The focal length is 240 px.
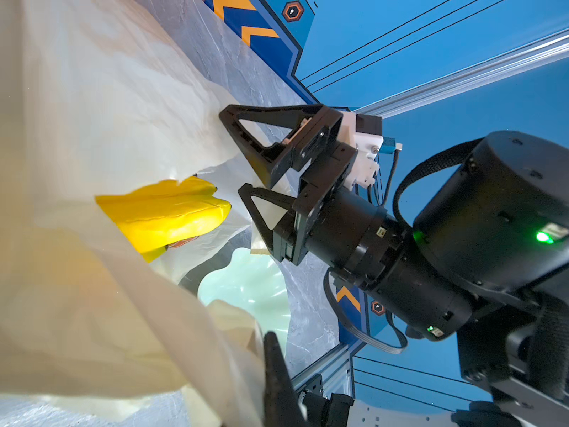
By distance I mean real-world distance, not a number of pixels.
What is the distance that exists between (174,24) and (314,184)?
410mm

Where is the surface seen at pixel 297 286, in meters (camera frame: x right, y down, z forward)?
(0.029, 0.173, 0.610)

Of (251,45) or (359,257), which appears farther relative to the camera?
(251,45)

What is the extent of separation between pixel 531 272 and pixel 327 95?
769 mm

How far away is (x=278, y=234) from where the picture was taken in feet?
0.648

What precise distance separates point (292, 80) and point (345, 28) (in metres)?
0.187

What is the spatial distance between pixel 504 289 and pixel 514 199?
4.8 cm

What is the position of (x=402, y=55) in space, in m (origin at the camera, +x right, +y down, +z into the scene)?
(0.302, -0.385, 0.646)

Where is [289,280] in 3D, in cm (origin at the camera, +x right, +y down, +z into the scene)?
(0.8, 15.1, 58.2)

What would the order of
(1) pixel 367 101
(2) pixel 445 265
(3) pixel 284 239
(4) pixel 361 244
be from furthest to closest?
(1) pixel 367 101
(3) pixel 284 239
(4) pixel 361 244
(2) pixel 445 265

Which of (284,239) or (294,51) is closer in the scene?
(284,239)

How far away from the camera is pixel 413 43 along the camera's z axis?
616mm

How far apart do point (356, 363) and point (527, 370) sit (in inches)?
30.03

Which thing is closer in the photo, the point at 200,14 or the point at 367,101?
the point at 200,14

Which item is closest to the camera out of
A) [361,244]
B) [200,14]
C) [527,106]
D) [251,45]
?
[361,244]

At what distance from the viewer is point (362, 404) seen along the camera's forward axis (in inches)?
18.37

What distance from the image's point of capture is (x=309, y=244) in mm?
188

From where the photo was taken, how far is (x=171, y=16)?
1.240ft

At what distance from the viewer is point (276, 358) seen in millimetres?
77

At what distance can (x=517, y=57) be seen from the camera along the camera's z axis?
65.5cm

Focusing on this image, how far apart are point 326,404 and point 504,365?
1.540ft

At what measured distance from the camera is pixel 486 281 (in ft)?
0.417

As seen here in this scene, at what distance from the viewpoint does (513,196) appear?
10.6 cm
